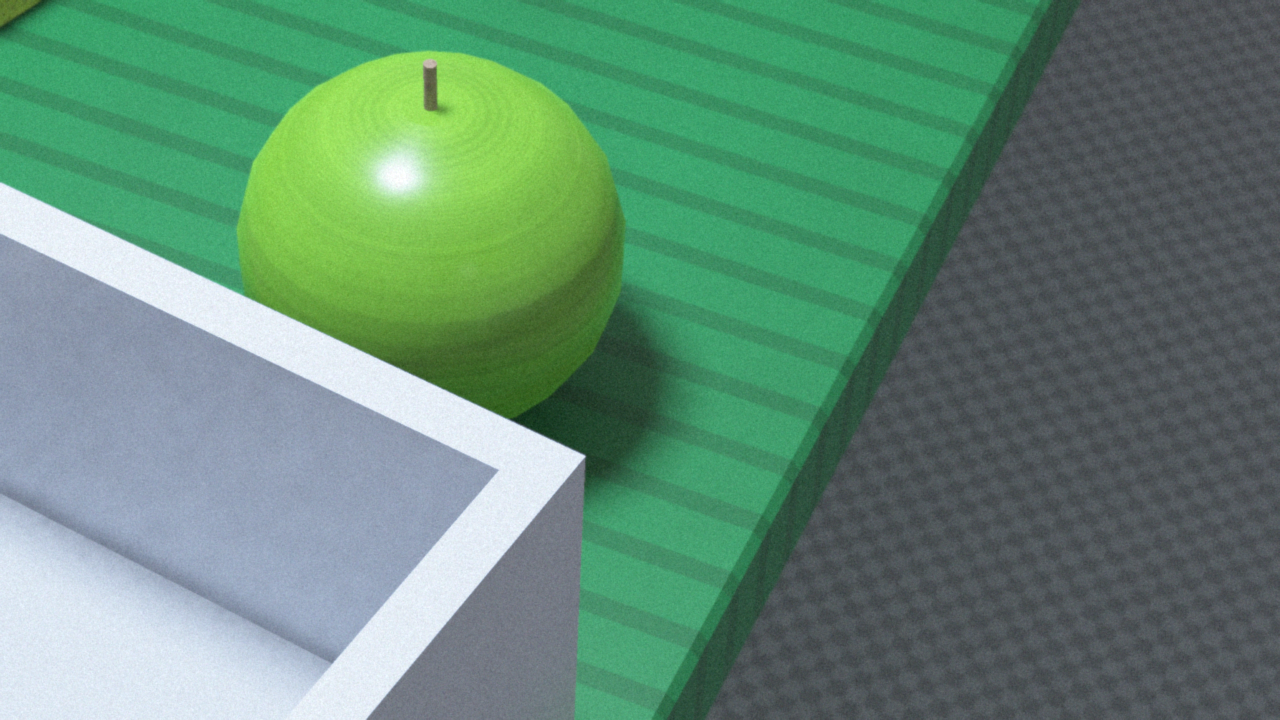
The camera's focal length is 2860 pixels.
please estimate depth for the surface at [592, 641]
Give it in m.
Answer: about 0.518m
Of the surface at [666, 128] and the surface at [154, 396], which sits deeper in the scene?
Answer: the surface at [666, 128]
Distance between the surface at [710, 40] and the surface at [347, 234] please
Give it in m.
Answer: about 0.156m
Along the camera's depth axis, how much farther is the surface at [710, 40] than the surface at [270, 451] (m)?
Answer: about 0.163m
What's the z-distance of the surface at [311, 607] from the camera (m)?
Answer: about 0.500m
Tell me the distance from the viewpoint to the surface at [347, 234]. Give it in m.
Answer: about 0.507m
